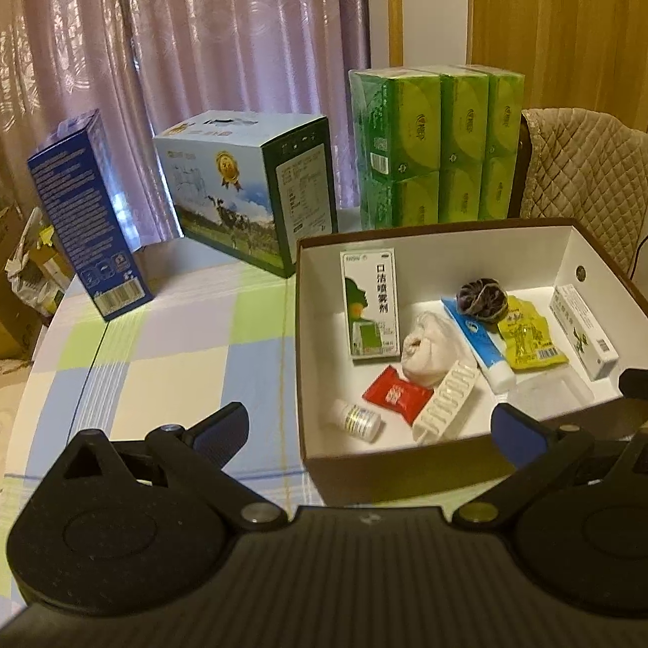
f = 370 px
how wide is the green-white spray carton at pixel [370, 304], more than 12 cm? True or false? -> false
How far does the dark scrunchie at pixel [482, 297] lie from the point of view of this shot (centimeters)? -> 41.6
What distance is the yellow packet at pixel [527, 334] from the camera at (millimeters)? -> 409
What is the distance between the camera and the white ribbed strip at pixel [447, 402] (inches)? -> 12.8
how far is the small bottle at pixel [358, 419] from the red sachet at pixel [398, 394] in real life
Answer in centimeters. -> 4.6
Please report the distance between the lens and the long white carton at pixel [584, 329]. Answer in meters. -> 0.384
